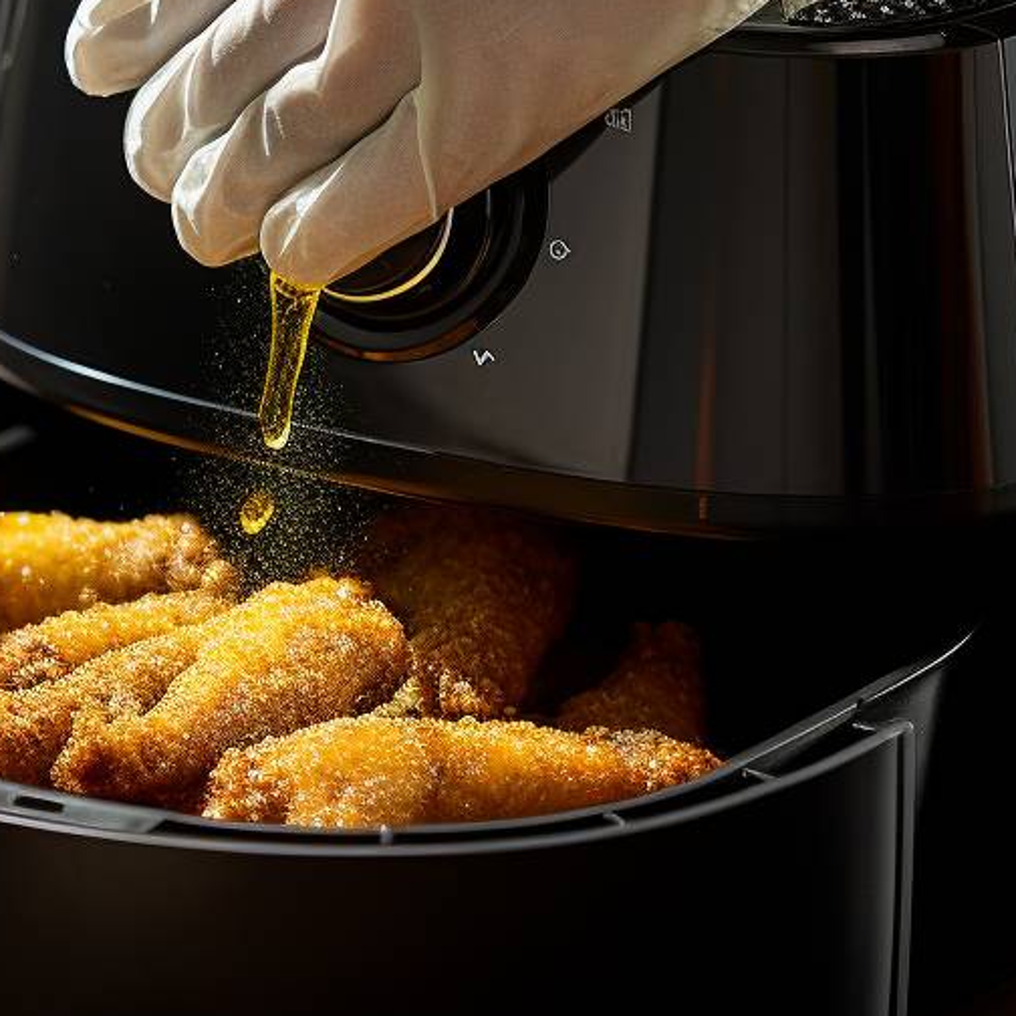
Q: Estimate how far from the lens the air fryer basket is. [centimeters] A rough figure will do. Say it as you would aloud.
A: seventy-one centimetres
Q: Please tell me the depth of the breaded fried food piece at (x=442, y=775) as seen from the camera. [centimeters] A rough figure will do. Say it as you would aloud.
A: seventy-seven centimetres
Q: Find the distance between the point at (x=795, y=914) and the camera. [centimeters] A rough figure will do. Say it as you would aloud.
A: seventy-three centimetres
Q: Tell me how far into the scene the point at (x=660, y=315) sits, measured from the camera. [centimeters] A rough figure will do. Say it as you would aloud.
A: seventy-nine centimetres
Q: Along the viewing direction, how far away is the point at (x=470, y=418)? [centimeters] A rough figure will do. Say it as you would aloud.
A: eighty-one centimetres
